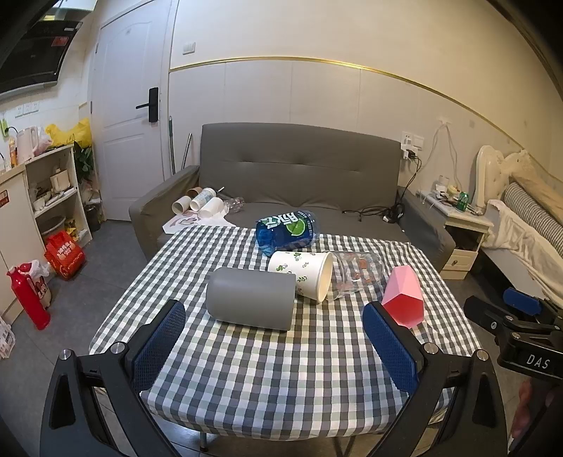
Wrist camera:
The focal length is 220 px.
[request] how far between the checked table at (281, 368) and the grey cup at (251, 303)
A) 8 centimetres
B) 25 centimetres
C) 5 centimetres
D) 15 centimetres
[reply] A
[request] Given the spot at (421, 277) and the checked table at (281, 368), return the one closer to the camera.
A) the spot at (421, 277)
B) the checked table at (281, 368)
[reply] B
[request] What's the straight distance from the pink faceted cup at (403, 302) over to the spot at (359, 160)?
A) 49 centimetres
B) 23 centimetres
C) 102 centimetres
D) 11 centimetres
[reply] C
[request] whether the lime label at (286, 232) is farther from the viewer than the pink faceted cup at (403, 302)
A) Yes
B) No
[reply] A
